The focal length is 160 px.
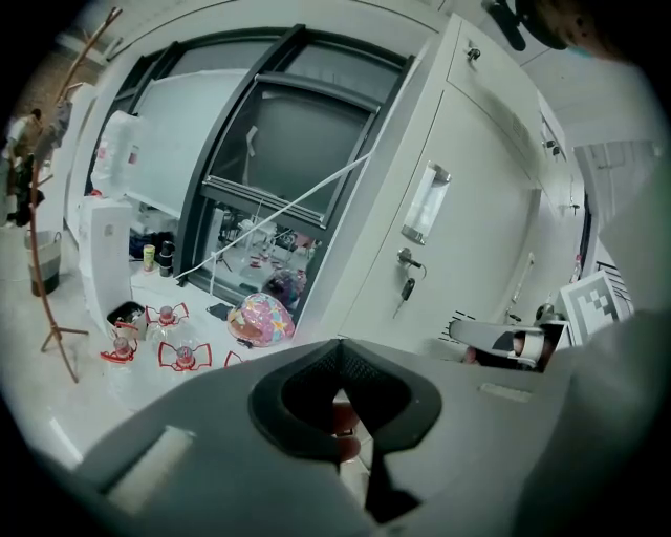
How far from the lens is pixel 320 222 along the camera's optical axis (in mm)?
817

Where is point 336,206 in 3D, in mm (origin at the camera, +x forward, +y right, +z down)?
(784, -10, -309)

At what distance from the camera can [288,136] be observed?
822 mm

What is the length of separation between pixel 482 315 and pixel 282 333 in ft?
2.525

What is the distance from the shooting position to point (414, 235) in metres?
0.182

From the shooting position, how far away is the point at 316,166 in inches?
34.53

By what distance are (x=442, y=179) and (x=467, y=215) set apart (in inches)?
2.46

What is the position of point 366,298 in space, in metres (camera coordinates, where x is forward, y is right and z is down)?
(0.199, 0.037, 0.042)

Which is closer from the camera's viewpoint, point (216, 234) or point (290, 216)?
point (290, 216)

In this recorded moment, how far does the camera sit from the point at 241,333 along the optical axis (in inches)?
25.89

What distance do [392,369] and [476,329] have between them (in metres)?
0.123

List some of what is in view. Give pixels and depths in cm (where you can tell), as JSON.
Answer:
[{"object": "small key", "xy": [405, 293], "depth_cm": 16.3}, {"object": "long metal handle", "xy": [425, 205], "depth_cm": 17.5}, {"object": "dark-framed window", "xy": [282, 137]}]

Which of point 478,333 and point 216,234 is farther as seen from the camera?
point 216,234

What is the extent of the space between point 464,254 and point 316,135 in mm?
1053

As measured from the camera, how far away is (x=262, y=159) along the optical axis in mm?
886

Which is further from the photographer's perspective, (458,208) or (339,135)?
(339,135)

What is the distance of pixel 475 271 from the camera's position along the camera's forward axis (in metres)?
0.201

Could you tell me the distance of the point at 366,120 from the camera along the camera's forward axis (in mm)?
718
